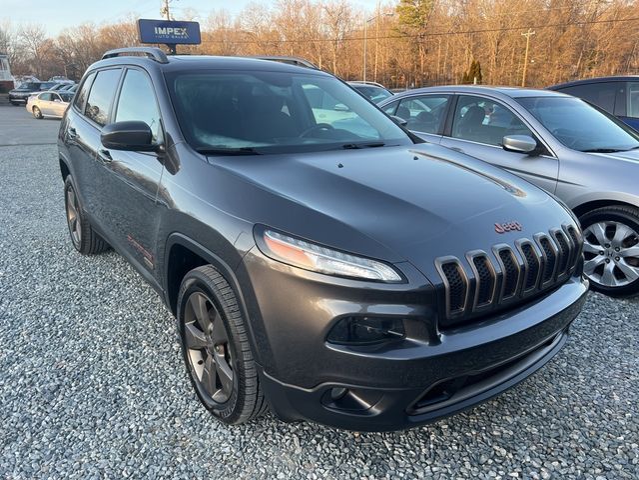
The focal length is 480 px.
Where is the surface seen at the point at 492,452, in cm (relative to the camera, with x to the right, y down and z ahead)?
(79, 96, 219)

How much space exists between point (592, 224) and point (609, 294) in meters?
0.57

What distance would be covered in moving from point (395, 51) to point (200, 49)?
26.1 m

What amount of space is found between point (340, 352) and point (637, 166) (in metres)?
3.23

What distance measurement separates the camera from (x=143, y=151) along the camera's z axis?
267 cm

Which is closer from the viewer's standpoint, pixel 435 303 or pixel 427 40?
pixel 435 303

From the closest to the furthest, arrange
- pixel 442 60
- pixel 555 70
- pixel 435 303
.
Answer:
1. pixel 435 303
2. pixel 555 70
3. pixel 442 60

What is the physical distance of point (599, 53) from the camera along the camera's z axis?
4800 cm

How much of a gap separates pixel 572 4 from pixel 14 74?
7417 centimetres

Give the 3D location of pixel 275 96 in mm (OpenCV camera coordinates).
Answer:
(-288, -930, 3133)

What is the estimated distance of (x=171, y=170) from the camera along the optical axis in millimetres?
2506

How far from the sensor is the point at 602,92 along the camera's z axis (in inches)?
273

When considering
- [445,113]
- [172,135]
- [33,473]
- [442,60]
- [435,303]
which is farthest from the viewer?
[442,60]

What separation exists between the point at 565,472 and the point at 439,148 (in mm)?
1969

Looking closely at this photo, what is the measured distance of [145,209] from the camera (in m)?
2.76

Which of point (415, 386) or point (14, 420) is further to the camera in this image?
point (14, 420)

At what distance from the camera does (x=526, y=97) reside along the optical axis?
15.2ft

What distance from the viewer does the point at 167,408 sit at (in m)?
2.50

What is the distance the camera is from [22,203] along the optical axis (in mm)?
6969

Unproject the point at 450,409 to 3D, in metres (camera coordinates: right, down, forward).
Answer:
(0.52, 0.66, 1.89)

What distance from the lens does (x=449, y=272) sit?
1810mm

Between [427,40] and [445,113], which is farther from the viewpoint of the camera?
[427,40]

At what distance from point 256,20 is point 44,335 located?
221 feet
